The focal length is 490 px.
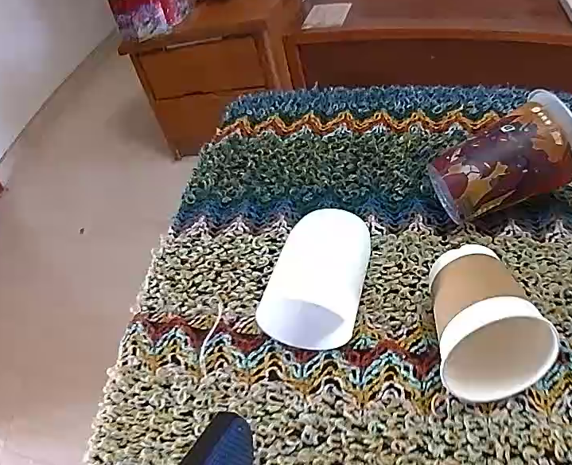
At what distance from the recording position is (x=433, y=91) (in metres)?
0.511

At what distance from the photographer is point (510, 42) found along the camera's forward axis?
1182 mm

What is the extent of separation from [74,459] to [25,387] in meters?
0.309

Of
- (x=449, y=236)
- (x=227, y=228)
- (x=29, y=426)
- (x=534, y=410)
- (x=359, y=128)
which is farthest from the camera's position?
(x=29, y=426)

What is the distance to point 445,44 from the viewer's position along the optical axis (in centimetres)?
125.2

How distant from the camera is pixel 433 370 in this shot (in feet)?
0.970

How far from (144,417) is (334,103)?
1.221 feet

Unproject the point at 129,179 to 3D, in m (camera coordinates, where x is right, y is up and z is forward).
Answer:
(-0.570, 0.194, 1.693)

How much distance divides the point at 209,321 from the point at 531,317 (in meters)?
0.243

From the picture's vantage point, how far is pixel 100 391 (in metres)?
1.162

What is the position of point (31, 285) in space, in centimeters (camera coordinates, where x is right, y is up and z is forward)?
(-87.8, -14.7, 149.5)

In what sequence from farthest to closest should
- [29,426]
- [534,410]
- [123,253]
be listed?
[123,253] > [29,426] > [534,410]

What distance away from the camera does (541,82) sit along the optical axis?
1.238m

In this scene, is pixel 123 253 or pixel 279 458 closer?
pixel 279 458

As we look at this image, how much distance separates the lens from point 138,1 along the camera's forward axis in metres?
1.239

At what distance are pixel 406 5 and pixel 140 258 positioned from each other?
1096 mm

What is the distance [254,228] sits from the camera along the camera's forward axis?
433mm

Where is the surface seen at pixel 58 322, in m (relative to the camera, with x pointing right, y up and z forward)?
(-0.704, -0.243, 1.354)

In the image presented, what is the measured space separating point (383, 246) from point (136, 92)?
2.026 metres

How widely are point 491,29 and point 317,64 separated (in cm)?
51.2

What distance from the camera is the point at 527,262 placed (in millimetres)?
338

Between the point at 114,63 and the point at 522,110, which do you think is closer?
the point at 522,110

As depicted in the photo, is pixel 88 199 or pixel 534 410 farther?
pixel 88 199
